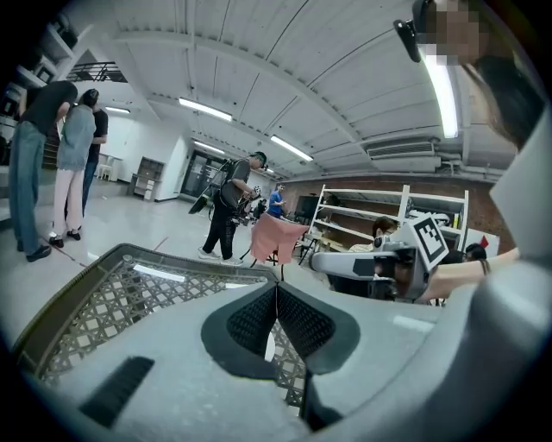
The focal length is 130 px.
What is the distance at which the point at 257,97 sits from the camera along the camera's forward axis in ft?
6.739

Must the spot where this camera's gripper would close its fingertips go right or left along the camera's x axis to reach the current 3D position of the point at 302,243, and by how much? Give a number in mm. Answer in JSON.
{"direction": "right", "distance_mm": 607}

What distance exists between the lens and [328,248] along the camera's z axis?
2.710 meters

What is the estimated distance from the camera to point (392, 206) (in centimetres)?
232.0

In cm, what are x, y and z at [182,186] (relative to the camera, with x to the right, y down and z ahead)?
(-436.8, -147.8, 521.4)

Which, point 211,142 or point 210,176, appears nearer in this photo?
point 211,142

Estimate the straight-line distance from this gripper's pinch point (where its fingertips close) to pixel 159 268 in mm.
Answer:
457

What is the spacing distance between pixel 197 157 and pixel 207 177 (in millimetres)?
1079

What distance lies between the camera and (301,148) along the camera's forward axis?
362.6cm

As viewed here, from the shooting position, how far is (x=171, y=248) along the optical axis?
153.9 cm

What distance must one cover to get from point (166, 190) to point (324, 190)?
214.68 inches

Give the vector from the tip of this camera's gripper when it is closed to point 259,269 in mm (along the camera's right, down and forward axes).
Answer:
(-85, 183, 454)

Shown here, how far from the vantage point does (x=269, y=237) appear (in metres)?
1.581

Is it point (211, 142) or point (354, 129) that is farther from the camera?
point (211, 142)

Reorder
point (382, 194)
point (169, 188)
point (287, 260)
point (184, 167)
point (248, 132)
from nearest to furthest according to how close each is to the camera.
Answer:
point (287, 260) → point (382, 194) → point (248, 132) → point (169, 188) → point (184, 167)

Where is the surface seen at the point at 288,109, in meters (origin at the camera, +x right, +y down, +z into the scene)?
(0.250, -2.216, 2.197)

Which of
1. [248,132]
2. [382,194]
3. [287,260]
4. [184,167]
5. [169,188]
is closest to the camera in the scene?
[287,260]

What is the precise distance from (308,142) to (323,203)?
173.2 centimetres

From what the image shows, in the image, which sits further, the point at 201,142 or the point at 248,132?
the point at 201,142

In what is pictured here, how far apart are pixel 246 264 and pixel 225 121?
3.630 m

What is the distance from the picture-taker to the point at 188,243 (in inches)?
75.88

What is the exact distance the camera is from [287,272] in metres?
2.248

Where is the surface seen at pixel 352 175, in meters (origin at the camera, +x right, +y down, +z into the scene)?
(2.228, -1.233, 3.402)

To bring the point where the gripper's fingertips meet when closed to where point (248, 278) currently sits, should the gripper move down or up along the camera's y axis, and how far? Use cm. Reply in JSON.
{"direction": "down", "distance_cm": 18.7}

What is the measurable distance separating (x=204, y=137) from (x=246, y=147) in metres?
1.817

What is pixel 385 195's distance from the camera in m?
2.094

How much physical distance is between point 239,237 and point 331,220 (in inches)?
106.39
